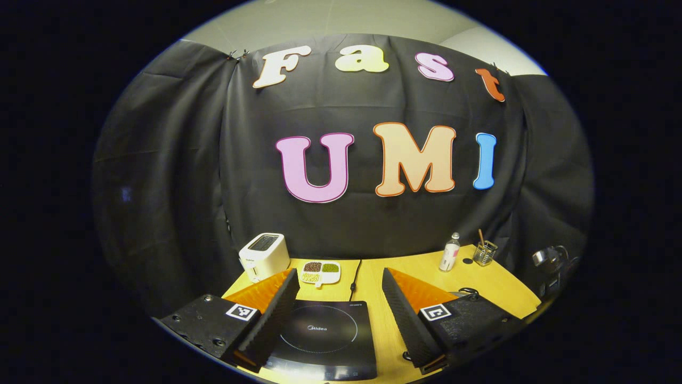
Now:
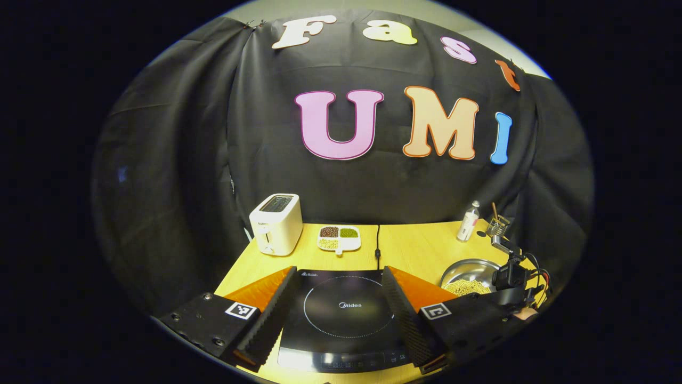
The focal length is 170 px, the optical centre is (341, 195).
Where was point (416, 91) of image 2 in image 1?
[386, 128]
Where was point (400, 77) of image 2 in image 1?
[371, 113]
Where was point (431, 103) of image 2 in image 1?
[402, 138]
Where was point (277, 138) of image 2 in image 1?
[262, 182]
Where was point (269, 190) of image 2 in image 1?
[260, 229]
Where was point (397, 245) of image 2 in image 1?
[376, 278]
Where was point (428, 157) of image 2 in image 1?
[403, 194]
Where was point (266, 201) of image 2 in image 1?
[255, 240]
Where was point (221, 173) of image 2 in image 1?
[217, 211]
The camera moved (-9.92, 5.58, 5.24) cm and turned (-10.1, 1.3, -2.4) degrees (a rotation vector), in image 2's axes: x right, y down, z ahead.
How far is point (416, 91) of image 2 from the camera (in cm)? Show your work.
Same point in image 1: (386, 128)
Lens distortion: too large to triangulate
Depth by eye ≈ 45.2 cm
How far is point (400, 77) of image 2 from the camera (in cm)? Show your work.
Same point in image 1: (371, 113)
Lens distortion: too large to triangulate
Depth by eye ≈ 44.7 cm
